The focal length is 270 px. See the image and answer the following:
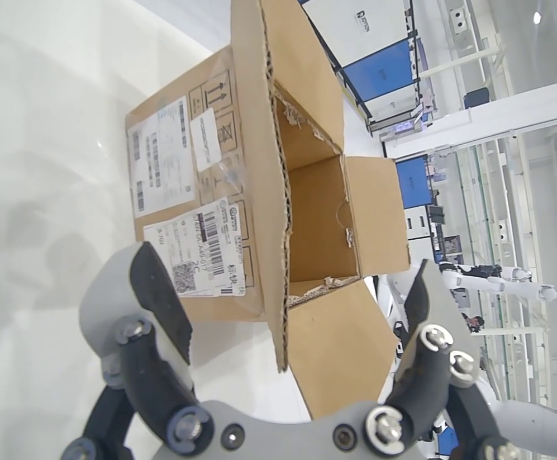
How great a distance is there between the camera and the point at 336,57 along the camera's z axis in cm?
372.8

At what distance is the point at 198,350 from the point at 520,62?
823.8 centimetres

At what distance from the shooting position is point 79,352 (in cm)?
22.5

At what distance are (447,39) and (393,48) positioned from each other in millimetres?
3521

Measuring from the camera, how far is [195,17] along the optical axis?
143.6 cm

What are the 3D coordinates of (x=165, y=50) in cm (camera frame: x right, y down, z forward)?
(-15.6, -24.6, 37.7)

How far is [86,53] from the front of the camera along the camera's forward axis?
283mm

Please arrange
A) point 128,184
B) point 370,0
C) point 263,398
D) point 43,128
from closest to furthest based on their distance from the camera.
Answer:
1. point 43,128
2. point 128,184
3. point 263,398
4. point 370,0

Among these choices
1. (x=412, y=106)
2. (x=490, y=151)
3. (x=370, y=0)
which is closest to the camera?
(x=370, y=0)

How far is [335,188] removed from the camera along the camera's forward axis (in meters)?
0.450

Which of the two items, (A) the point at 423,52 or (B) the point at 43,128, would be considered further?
(A) the point at 423,52

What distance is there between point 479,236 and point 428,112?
12.241 feet

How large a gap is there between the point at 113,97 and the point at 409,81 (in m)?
5.414

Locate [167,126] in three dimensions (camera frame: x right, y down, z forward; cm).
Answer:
(-11.0, -10.2, 27.2)

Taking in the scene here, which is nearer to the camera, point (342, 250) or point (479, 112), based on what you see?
point (342, 250)

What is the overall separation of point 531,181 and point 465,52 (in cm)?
359.7

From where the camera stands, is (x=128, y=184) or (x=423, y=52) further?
(x=423, y=52)

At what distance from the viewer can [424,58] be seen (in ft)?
19.503

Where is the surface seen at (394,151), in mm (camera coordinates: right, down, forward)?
(3073, -2081, 7055)

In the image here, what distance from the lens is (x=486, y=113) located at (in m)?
5.751

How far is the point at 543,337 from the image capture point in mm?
6227

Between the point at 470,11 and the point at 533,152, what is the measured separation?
3674 millimetres

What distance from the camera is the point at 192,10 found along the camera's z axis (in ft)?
4.679
